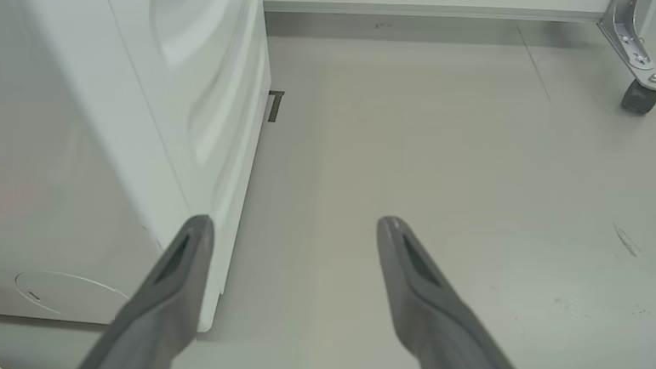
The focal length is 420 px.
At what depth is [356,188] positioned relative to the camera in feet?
1.759

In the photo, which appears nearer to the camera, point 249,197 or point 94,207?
point 94,207

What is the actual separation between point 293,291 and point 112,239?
0.219m

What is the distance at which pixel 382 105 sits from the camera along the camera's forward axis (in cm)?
65.2

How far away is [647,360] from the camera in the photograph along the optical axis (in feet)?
1.313

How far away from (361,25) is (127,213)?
0.694 m

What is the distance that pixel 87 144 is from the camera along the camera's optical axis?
19.4cm

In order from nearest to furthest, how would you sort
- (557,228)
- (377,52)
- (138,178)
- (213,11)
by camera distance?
(138,178) → (213,11) → (557,228) → (377,52)

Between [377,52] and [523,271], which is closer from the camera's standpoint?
[523,271]

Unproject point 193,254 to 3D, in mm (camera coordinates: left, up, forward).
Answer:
(28, -15, 85)

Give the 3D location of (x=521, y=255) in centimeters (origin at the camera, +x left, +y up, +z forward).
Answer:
(-20.9, -7.8, 47.7)

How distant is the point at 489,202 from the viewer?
52.7cm

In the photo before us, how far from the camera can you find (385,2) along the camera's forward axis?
28.20 inches

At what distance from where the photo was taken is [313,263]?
0.459 meters

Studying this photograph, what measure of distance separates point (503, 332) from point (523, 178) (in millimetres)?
221

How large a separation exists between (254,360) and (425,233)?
23.7cm

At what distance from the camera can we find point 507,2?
709 millimetres

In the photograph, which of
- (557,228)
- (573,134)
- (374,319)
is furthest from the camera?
(573,134)

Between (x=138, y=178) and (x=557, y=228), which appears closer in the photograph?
(x=138, y=178)

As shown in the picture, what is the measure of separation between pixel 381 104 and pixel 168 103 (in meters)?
0.435

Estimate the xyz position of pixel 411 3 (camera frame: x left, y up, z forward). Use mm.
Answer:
(-138, 302, 718)

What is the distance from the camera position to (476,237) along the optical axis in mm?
491

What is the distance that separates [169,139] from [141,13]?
0.081 m
